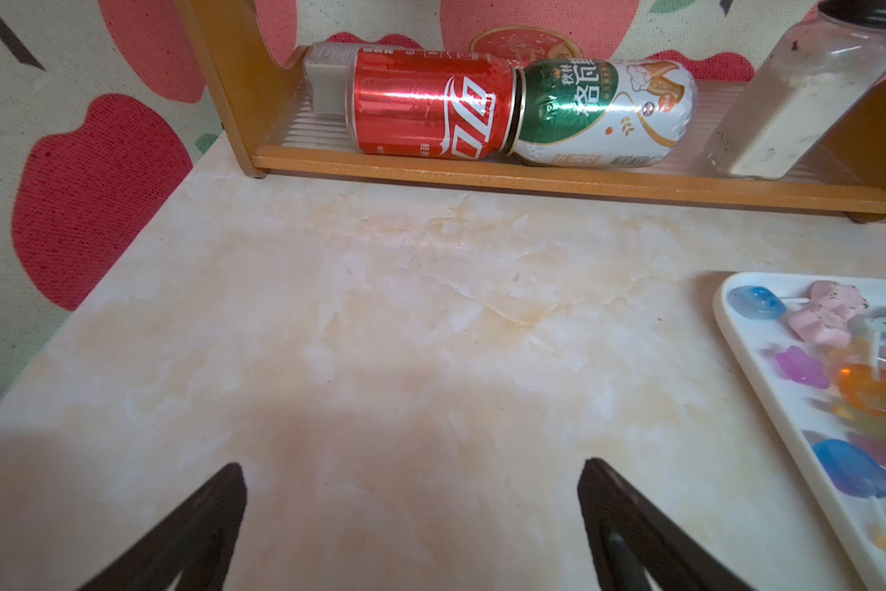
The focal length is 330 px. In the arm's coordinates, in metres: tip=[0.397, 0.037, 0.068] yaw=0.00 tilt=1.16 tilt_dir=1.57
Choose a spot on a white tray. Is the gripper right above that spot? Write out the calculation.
White tray: pixel (799, 405)
Spot straight below the gripper: (405, 510)
Offset right in the picture ≈ 0.198 m
Offset up in the picture ≈ 0.043 m
Picture right, in the arm's axes = (cos(yaw), sin(yaw)) = (cos(0.00), sin(0.00)) = (1.000, 0.000)
Picture up, in the arm's axes = (-sin(yaw), cos(yaw)) = (0.000, 1.000)
Move = offset right × picture right + offset up × picture up = 0.198 × (1.000, 0.000) + 0.043 × (0.000, 1.000) = (0.198, 0.043) m
New position = tip + move = (0.397, 0.037) + (0.198, 0.043) = (0.595, 0.080) m
Distance to move = √(0.198² + 0.043²) = 0.203 m
Lined up (within 0.02 m)? 0.203 ≥ 0.02, so no
